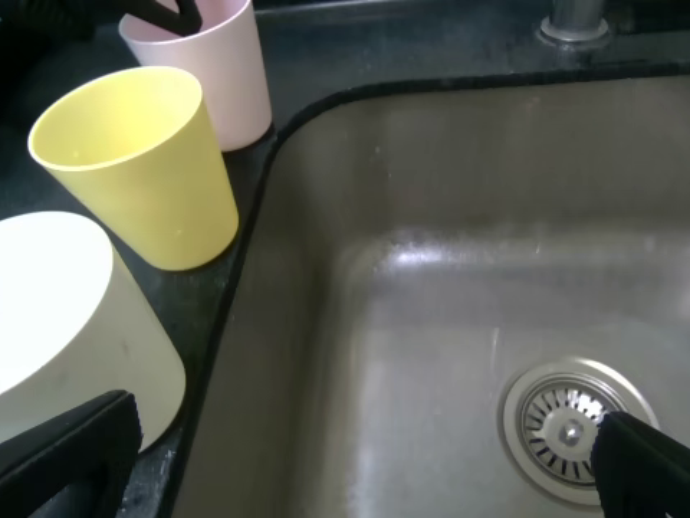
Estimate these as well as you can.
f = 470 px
<question>Vertically in the frame, which direction is the white cup @ (38, 333) from the yellow cup @ (124, 141): down or up?</question>
<answer>Down</answer>
<question>Do the gripper's fingertips sit within 0.7 m of the drain, measured in a straight line? True or false?</question>
<answer>True</answer>
<question>Which way across the photo must the white cup @ (38, 333) be dragged so that it reaches the drain? Answer right or left.</question>
<answer>Right</answer>
<question>Which side should the gripper move toward to decrease its distance from the yellow cup @ (124, 141)?</question>
<answer>Left</answer>
<question>Would you say the yellow cup @ (124, 141) is closer to the viewer than the white cup @ (38, 333), or farther from the viewer?</question>
<answer>Farther</answer>
